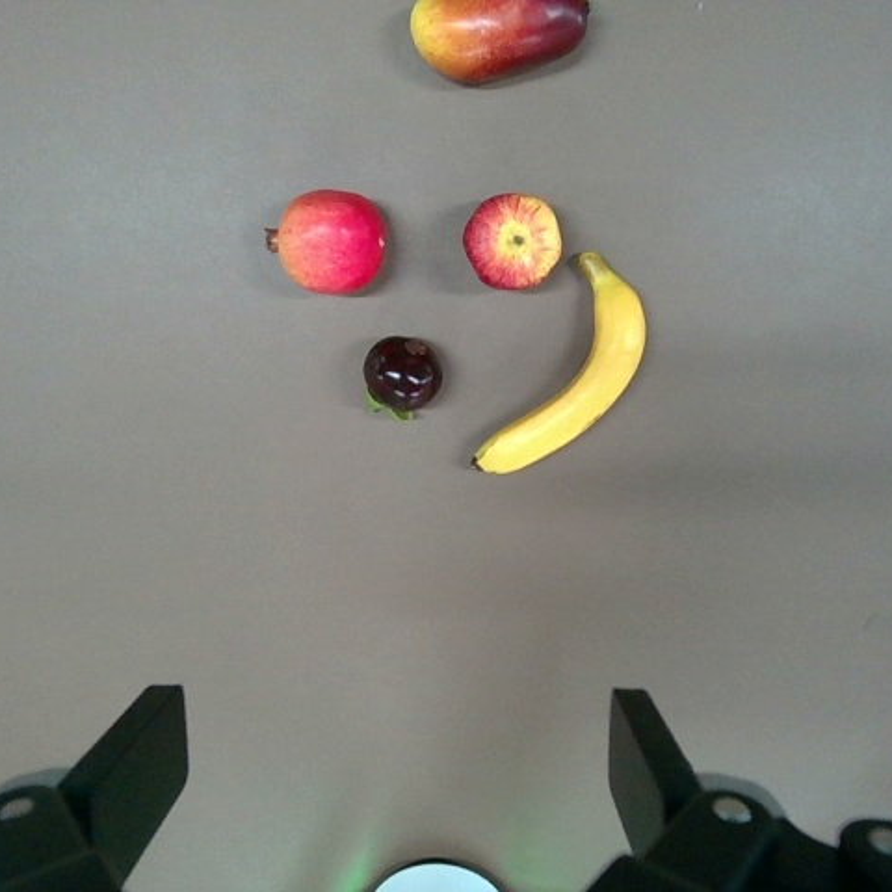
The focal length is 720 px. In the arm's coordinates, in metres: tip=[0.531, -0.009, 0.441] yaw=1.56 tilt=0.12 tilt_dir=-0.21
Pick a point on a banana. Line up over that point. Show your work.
Banana: at (571, 413)
Where the gripper would land: (443, 417)
Gap right in the picture ~ 0.101 m
Gap up in the picture ~ 0.007 m
Picture right, in the arm's axes = (cos(yaw), sin(yaw)) = (cos(1.56), sin(1.56)) = (0.011, 1.000)
Picture up, in the arm's axes = (-sin(yaw), cos(yaw)) = (-1.000, 0.011)
Move = gap right * picture right + gap up * picture up = 0.101 * (0.011, 1.000) + 0.007 * (-1.000, 0.011) = (-0.006, 0.101) m
Target = tip + move = (0.531, -0.009) + (-0.006, 0.101) = (0.525, 0.092) m
Distance to move = sqrt((-0.006)**2 + 0.101**2) = 0.101 m
Already lined up (within 0.02 m)? 0.101 >= 0.02, so no
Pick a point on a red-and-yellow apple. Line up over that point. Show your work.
Red-and-yellow apple: at (513, 231)
Where the gripper would land: (443, 417)
Gap right in the picture ~ 0.054 m
Gap up in the picture ~ 0.143 m
Picture right, in the arm's axes = (cos(yaw), sin(yaw)) = (cos(1.56), sin(1.56)) = (0.011, 1.000)
Picture up, in the arm's axes = (-sin(yaw), cos(yaw)) = (-1.000, 0.011)
Move = gap right * picture right + gap up * picture up = 0.054 * (0.011, 1.000) + 0.143 * (-1.000, 0.011) = (-0.142, 0.056) m
Target = tip + move = (0.531, -0.009) + (-0.142, 0.056) = (0.389, 0.047) m
Distance to move = sqrt((-0.142)**2 + 0.056**2) = 0.153 m
Already lined up (within 0.02 m)? 0.153 >= 0.02, so no
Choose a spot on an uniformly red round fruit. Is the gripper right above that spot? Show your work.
Uniformly red round fruit: at (331, 236)
Where the gripper would land: (443, 417)
Gap right in the picture ~ -0.074 m
Gap up in the picture ~ 0.141 m
Picture right, in the arm's axes = (cos(yaw), sin(yaw)) = (cos(1.56), sin(1.56)) = (0.011, 1.000)
Picture up, in the arm's axes = (-sin(yaw), cos(yaw)) = (-1.000, 0.011)
Move = gap right * picture right + gap up * picture up = -0.074 * (0.011, 1.000) + 0.141 * (-1.000, 0.011) = (-0.142, -0.072) m
Target = tip + move = (0.531, -0.009) + (-0.142, -0.072) = (0.389, -0.081) m
Distance to move = sqrt((-0.142)**2 + (-0.072)**2) = 0.159 m
Lined up (within 0.02 m)? 0.159 >= 0.02, so no
